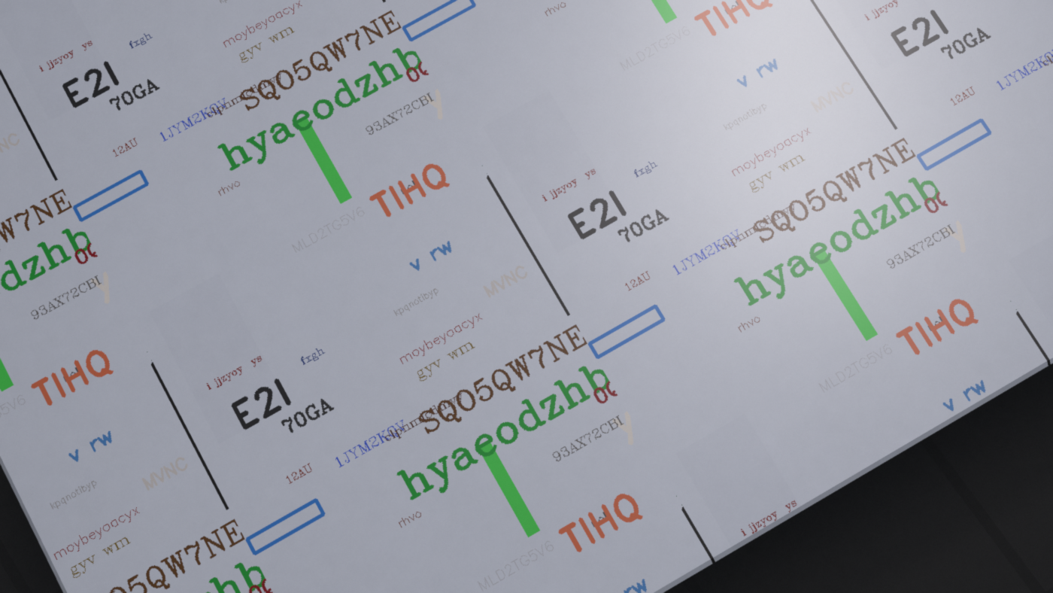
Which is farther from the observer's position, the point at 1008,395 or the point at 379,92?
the point at 1008,395

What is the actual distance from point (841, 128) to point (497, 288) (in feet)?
0.213

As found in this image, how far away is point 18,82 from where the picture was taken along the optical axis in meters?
0.240

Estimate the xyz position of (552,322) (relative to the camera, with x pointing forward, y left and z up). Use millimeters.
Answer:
(229, -4, -4)

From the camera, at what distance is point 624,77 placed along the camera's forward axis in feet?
0.779

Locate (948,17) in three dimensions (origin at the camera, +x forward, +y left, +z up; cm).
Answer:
(23.8, -7.3, 4.8)

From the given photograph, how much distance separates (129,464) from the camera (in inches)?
8.92

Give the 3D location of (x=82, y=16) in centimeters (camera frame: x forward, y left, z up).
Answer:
(24.2, 7.8, 4.9)

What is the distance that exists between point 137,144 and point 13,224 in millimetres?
25

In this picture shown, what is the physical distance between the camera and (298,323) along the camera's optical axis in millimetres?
230

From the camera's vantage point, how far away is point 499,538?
0.223 m

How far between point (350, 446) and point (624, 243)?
57 mm

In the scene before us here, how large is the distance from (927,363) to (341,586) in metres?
0.103

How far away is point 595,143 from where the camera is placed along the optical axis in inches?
9.26

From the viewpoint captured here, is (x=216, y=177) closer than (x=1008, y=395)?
Yes

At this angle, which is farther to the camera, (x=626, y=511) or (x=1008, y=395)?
(x=1008, y=395)

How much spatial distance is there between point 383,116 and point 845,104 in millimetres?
80

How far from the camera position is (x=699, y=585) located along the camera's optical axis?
0.909 feet

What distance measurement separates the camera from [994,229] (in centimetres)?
23.1

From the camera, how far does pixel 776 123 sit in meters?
0.235

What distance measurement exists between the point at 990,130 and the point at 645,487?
0.085m
